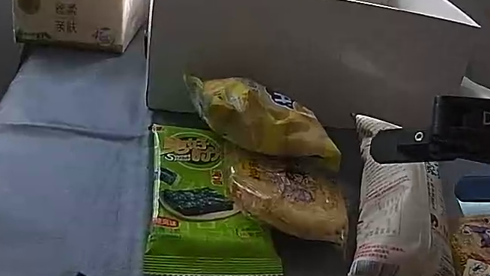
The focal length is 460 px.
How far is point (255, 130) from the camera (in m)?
0.288
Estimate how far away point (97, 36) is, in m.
0.439
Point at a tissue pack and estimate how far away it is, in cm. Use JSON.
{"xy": [76, 8], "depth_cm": 41.9}
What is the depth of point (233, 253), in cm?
25.2
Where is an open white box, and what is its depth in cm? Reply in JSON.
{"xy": [309, 42], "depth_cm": 36.0}
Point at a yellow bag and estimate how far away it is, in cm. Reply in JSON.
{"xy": [260, 121], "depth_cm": 29.1}
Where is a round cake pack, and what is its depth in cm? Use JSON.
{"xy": [290, 196], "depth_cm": 27.6}
